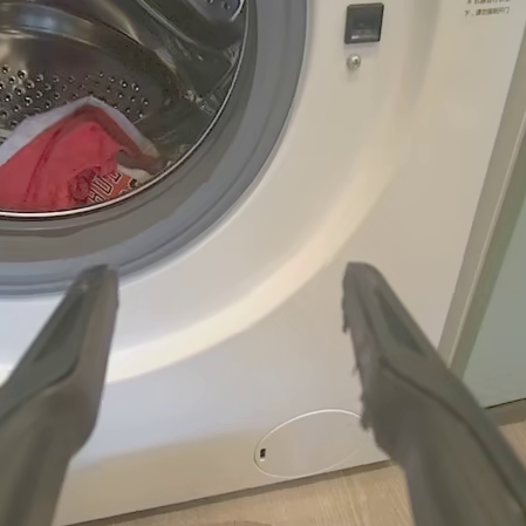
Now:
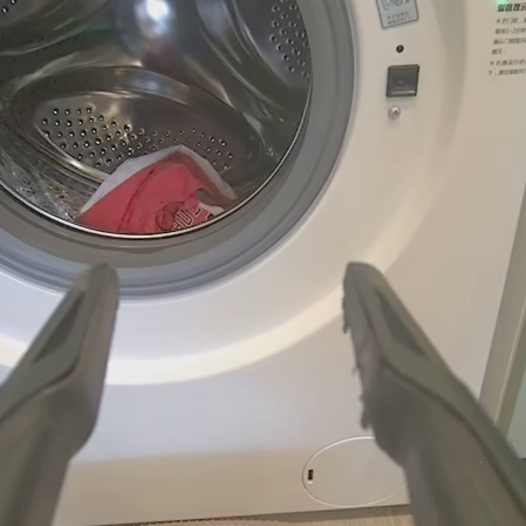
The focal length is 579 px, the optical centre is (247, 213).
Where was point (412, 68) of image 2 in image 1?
[376, 7]
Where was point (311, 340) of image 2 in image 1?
[266, 322]
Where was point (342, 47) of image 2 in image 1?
out of view
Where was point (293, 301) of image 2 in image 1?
[242, 279]
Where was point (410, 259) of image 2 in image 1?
[373, 227]
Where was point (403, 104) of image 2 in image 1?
[364, 52]
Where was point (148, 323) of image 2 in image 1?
hidden
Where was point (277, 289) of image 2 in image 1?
[220, 269]
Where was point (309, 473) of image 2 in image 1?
[262, 452]
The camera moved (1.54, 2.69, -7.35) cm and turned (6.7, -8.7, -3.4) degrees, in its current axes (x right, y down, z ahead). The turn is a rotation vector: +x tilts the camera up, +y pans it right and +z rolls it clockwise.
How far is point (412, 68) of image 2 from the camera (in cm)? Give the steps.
In image 1: (376, 7)
Lens distortion: small
With the camera's turn undone = (376, 7) rotated by (-6.7, 8.7, 3.4) degrees = (477, 83)
Shift in x = 477 - 412 = 65 px
Pixels from centre = 477 - 247 = 230 px
Depth = (focal length * move right - pixels from centre * move ahead) / shift = (579 * 1.54 - 230 * (-7.35)) / 65 = (891.66 - (-1690.5)) / 65 = 2582.16 / 65 = 39.7 cm
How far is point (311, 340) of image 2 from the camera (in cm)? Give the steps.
In image 1: (266, 322)
Lens distortion: small
With the camera's turn undone = (266, 322) rotated by (-6.7, 8.7, 3.4) degrees = (348, 400)
Shift in y = 400 - 340 = 60 px
Pixels from centre = 400 - 213 = 187 px
Depth = (focal length * move down - pixels from centre * move ahead) / shift = (579 * 2.69 - 187 * (-7.35)) / 60 = (1557.51 - (-1374.45)) / 60 = 2931.96 / 60 = 48.9 cm
